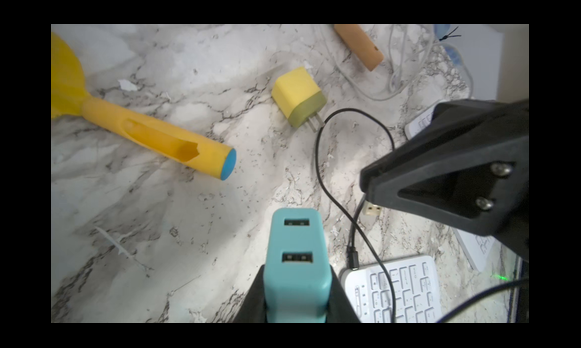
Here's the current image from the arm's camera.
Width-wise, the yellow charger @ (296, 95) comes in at 45 millimetres.
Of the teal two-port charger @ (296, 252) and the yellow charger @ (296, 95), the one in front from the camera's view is the teal two-port charger.
